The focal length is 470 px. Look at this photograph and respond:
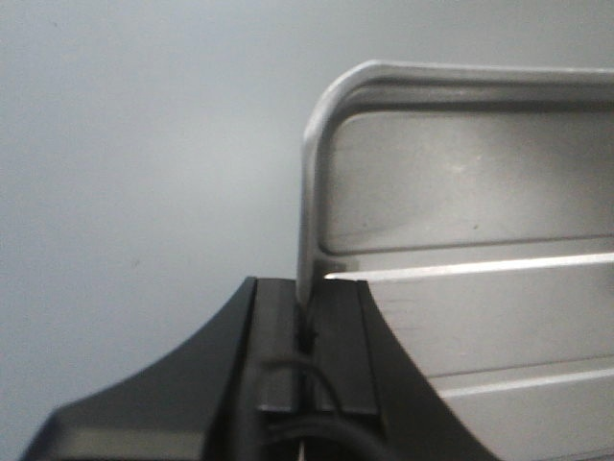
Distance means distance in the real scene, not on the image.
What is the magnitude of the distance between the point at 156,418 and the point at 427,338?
125 millimetres

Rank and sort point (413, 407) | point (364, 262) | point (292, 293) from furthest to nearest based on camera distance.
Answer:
point (364, 262) > point (292, 293) > point (413, 407)

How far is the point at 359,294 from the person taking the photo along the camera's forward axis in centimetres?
11.2

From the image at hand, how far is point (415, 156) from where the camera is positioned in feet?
0.480

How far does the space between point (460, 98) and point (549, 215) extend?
5.9 cm

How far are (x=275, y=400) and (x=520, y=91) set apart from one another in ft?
0.375

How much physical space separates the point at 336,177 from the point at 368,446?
0.270ft

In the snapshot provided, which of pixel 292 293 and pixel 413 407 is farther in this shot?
pixel 292 293

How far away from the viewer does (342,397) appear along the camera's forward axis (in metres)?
0.076

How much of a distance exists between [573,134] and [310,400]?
127 mm

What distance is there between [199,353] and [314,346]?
0.022m

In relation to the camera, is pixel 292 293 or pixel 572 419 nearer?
pixel 292 293

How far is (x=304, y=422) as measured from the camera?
0.259 ft

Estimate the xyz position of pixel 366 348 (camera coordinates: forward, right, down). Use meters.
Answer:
(0.090, 0.014, 0.027)

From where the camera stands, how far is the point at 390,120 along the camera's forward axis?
140 millimetres

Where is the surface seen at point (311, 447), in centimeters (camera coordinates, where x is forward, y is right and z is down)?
(7.9, 0.3, 4.0)

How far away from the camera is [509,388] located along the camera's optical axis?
178 mm

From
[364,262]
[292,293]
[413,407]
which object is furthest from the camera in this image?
[364,262]

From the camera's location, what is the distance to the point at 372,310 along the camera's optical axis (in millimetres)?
106

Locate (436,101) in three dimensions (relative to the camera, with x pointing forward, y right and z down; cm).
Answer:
(14.0, 4.3, -3.1)

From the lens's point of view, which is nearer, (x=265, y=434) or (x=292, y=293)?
(x=265, y=434)

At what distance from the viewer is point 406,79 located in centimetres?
12.0

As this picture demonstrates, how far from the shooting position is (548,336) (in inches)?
6.94
